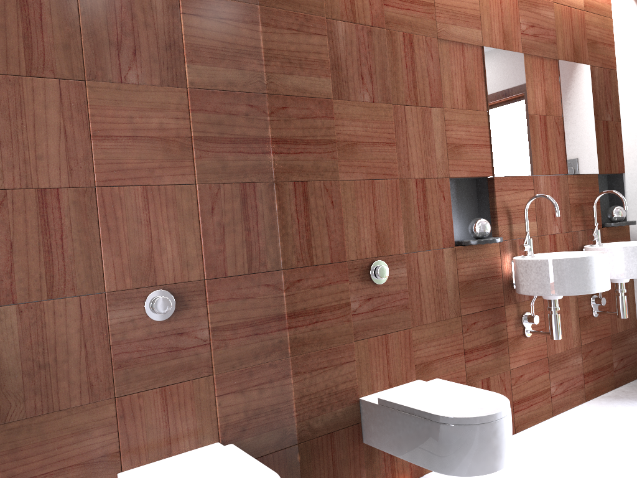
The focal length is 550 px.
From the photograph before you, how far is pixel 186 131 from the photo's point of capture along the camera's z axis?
1.81m

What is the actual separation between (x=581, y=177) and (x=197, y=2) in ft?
4.54

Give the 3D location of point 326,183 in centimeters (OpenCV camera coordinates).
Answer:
(2, -17, 173)

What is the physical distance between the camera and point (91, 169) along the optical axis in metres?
1.65

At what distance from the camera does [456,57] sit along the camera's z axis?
127cm

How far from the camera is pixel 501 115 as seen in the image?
1.18 meters

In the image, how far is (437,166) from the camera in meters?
1.34

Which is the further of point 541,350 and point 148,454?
point 148,454

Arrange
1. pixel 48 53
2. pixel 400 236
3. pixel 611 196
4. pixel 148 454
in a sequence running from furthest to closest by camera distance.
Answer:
pixel 148 454, pixel 48 53, pixel 400 236, pixel 611 196

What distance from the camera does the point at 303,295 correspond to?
1.89 m

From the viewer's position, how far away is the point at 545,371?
1140 mm

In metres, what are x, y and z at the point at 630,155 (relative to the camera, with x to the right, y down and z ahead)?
(0.55, -0.15, 0.97)

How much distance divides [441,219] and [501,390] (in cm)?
42

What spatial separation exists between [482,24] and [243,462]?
131cm

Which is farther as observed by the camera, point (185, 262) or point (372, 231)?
point (185, 262)

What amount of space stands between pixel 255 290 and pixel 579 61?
1251 mm

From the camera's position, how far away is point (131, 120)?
1715 mm

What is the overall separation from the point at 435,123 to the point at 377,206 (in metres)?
0.30

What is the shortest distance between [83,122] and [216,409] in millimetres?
1002

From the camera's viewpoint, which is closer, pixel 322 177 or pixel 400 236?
pixel 400 236

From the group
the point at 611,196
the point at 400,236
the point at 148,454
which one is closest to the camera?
the point at 611,196

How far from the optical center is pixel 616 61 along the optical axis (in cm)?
97

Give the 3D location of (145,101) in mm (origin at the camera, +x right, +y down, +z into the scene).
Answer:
(-545, -433, 1742)
